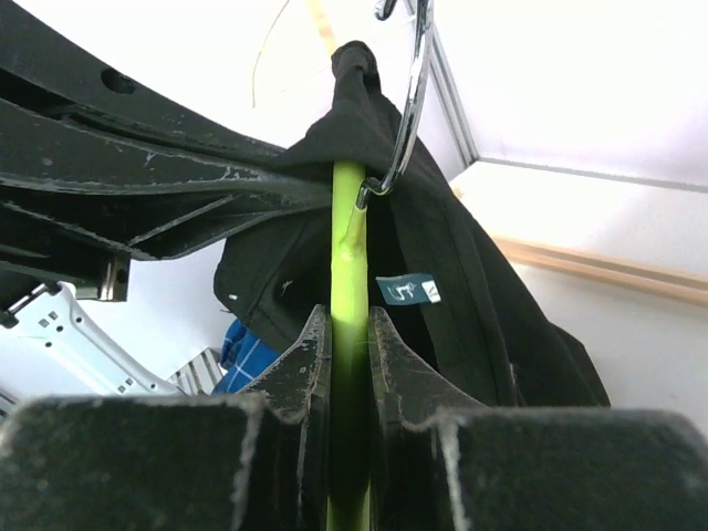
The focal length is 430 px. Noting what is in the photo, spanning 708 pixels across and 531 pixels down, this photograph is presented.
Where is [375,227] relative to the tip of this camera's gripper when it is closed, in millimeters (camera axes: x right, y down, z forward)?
(9, -33, 32)

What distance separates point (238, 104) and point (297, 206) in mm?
677

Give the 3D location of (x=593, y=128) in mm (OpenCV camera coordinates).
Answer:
(403, -233, 731)

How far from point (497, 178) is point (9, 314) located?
0.819 m

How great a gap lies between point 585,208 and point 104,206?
0.721 meters

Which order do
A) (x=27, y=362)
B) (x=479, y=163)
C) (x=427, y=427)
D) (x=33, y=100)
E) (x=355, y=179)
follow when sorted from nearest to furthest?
(x=427, y=427)
(x=33, y=100)
(x=355, y=179)
(x=27, y=362)
(x=479, y=163)

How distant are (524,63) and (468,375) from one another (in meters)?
0.740

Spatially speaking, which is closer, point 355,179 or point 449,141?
point 355,179

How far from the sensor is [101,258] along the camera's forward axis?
163 mm

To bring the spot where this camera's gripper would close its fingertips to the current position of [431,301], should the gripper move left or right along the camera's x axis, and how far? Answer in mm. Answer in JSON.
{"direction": "right", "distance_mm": 35}

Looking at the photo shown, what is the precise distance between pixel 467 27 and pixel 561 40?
0.199 m

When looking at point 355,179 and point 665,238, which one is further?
point 665,238

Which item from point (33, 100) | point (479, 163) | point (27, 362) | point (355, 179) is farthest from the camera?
point (479, 163)

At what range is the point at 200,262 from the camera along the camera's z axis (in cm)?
81.4

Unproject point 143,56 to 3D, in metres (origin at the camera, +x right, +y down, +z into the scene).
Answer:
(-0.334, -0.325, 0.667)

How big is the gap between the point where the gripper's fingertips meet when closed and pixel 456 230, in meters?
0.069

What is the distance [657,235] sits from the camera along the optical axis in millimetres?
590

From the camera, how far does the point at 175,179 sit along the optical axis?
0.132m

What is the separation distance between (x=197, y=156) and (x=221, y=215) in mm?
37

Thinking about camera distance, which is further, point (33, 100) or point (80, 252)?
point (80, 252)

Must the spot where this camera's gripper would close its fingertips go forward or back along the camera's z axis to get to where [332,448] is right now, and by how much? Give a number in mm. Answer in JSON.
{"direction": "back", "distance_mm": 41}

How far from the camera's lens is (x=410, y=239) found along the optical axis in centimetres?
18.6

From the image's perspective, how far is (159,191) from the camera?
13.0 cm

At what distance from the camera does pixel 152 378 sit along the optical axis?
49.5 centimetres

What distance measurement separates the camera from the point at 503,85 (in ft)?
2.712

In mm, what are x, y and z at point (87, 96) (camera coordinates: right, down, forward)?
(-75, -47, 119)

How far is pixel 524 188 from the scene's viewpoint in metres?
0.818
